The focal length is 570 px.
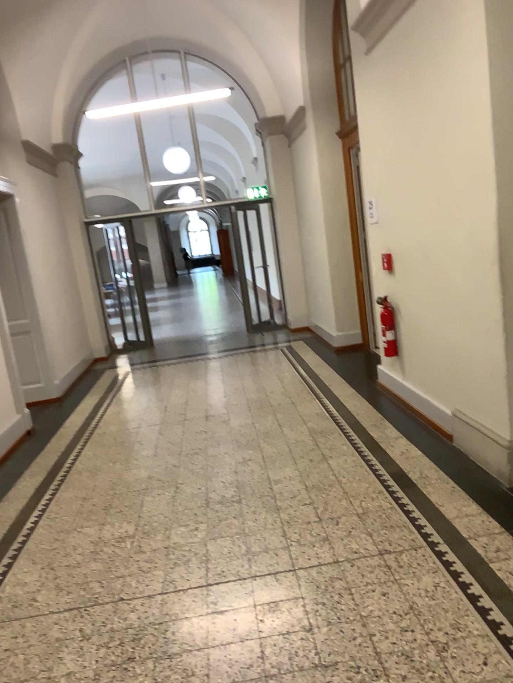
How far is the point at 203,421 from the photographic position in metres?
4.94

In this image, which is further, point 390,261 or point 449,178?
point 390,261

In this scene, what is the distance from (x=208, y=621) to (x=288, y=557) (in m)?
0.52

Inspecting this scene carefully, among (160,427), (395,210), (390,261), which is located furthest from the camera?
(160,427)

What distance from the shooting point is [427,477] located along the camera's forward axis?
330cm

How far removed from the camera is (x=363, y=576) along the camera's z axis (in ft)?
8.05

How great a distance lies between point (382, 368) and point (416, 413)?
27.8 inches

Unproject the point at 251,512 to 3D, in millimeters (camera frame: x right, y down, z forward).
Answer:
(-36, 968, 3174)

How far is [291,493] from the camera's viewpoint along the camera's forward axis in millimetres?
3344

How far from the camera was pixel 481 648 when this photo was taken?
1.98 meters

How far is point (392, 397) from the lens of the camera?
4.83 m

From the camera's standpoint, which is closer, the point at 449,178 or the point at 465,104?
the point at 465,104

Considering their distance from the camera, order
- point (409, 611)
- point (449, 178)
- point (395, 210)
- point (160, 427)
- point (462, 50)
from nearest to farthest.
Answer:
1. point (409, 611)
2. point (462, 50)
3. point (449, 178)
4. point (395, 210)
5. point (160, 427)

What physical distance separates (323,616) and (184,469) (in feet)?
6.15

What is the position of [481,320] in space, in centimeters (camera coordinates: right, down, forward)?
(124, -11, 314)

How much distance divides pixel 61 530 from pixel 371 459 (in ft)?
6.39

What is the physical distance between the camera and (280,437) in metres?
4.34

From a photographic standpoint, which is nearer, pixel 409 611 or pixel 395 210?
pixel 409 611

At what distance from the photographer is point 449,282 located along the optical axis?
137 inches

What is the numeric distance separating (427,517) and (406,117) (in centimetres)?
256

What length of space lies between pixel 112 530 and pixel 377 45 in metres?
3.79

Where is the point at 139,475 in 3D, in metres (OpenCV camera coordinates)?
(-0.82, 0.94, 3.94)

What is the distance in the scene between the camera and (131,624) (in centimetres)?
236
